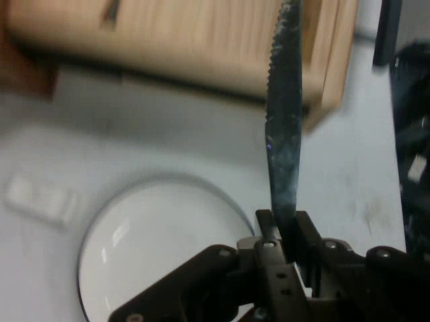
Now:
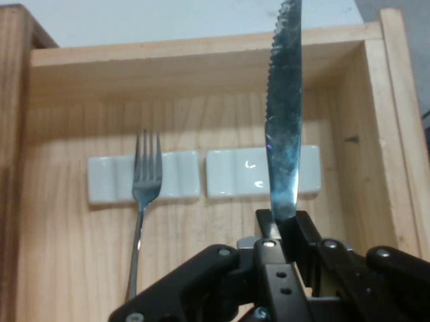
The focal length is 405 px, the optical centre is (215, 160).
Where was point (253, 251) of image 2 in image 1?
on the gripper
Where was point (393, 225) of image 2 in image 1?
out of view
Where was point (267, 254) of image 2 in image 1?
moved
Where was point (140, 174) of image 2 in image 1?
out of view
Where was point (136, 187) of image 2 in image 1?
out of view
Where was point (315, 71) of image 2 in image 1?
out of view
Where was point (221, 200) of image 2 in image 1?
out of view
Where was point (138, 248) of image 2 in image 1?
out of view
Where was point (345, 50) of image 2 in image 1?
out of view
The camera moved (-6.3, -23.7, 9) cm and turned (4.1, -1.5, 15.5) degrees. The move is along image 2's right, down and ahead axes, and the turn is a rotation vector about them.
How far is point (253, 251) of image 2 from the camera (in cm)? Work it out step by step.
In image 1: it moves with the camera, so can't triangulate
Depth: about 13.8 cm
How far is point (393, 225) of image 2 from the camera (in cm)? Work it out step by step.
In image 1: out of view, so can't triangulate
Depth: about 29.6 cm
